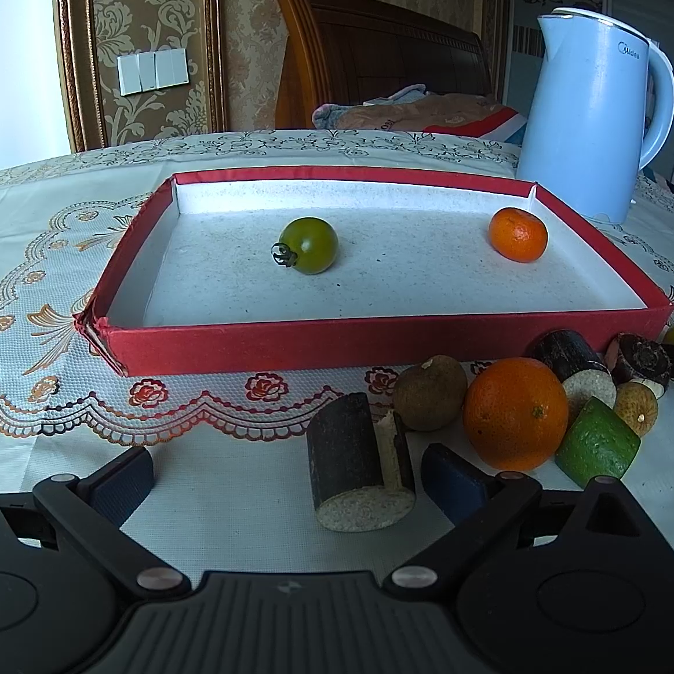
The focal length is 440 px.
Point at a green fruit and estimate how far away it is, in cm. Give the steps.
Position in the image: (307, 244)
Edges: (280, 235), (336, 254)
Apparent size = √((336 − 280)² + (254 − 235)²) = 59 px
Physical size ≈ 3.4 cm
Depth = focal length × physical size / apparent size = 440 × 3.4 / 59 = 25.4 cm
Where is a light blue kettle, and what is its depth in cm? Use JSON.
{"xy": [583, 148], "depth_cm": 33.7}
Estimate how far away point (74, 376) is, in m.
0.19
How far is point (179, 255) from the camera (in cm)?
27.3
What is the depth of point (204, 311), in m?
0.23
